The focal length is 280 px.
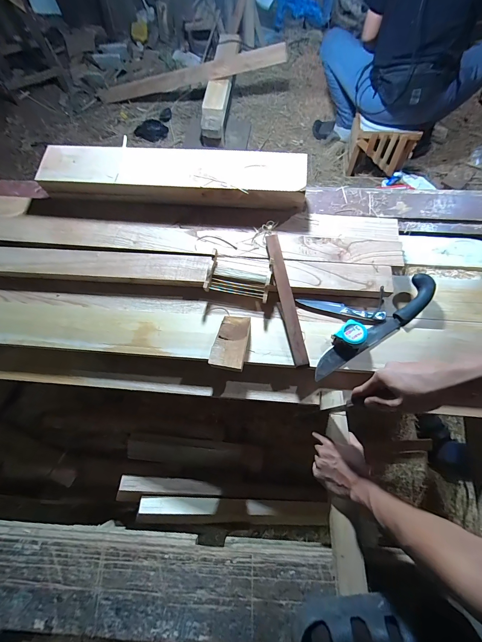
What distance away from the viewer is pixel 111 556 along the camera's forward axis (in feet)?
1.689

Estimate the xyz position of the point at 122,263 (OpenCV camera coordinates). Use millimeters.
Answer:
(-295, -143, 687)

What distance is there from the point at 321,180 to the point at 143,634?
5.994ft

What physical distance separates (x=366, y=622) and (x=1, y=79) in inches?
120.21

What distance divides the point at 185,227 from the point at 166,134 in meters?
1.470

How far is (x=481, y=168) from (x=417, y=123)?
1.832ft

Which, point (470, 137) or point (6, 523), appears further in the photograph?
point (470, 137)

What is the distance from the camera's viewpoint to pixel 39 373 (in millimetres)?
671

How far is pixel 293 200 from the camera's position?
2.248 ft

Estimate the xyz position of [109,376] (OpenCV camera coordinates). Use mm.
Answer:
(-316, 133, 664)

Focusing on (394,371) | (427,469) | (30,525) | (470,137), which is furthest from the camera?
(470,137)

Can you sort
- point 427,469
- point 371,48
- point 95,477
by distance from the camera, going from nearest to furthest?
point 95,477, point 427,469, point 371,48

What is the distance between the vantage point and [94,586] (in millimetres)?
500

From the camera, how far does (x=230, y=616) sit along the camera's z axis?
0.476 m

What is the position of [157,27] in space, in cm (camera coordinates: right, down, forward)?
(-60.4, -212.1, 199.0)

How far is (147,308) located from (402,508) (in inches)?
24.01

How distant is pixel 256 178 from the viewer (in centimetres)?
66.8

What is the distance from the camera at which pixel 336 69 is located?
130.2cm

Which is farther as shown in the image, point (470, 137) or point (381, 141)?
point (470, 137)

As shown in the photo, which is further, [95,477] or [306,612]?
[95,477]

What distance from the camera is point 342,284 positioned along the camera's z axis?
25.26 inches

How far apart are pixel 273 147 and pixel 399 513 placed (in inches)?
74.05

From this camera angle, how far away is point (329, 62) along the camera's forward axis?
129.4cm
